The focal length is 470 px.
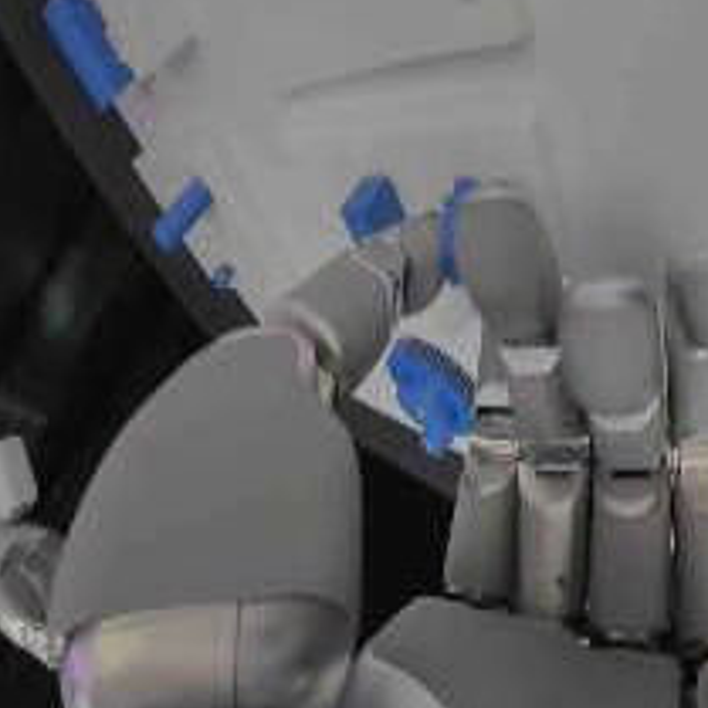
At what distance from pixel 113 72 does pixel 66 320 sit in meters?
0.74

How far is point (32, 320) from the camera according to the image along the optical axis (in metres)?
0.79

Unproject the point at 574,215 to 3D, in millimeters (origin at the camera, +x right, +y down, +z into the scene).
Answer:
(62, -32, 117)

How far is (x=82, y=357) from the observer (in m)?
0.88

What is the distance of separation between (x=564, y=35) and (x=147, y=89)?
268 mm

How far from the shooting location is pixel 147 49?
0.19 meters

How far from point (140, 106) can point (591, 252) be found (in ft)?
1.00

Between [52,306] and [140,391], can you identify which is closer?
[52,306]

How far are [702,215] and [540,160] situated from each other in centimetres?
4.4

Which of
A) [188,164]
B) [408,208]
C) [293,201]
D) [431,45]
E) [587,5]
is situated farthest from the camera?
[188,164]

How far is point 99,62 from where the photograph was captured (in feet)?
0.73

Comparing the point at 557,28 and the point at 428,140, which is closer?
the point at 557,28

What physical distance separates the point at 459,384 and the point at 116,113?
368 mm

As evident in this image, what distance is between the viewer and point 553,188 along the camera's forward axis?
114 millimetres

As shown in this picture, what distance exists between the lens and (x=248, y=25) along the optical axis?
0.15 meters

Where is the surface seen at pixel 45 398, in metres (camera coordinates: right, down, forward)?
(-0.648, 0.075, 0.855)

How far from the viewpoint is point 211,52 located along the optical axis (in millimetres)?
186

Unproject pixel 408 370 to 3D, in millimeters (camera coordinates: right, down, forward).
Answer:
(28, 7, 239)

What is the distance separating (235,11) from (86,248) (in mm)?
802

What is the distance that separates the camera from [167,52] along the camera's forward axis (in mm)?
182

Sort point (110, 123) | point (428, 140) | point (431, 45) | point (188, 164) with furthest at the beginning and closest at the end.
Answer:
1. point (110, 123)
2. point (188, 164)
3. point (428, 140)
4. point (431, 45)

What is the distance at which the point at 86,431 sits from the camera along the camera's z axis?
935mm

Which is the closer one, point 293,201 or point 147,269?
point 293,201
